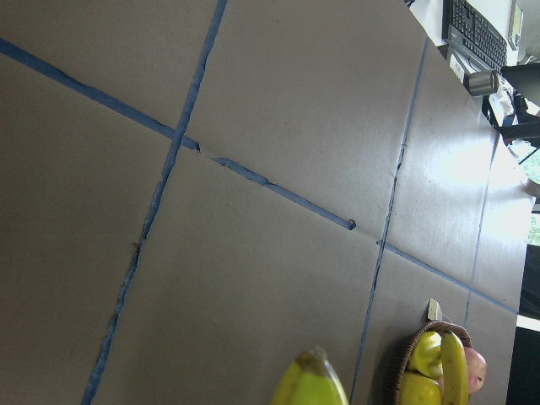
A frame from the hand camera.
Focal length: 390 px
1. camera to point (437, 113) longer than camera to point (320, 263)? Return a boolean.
true
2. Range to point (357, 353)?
58.9 cm
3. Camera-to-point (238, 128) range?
42.5 cm
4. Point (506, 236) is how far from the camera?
105.5 cm
